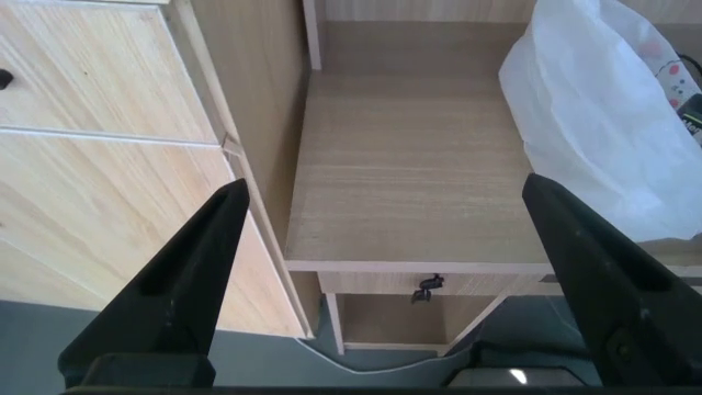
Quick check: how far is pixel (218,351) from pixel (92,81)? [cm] 90.4 centimeters
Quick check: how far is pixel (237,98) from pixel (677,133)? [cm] 42.1 centimeters
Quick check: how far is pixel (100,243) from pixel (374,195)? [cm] 44.0 centimeters
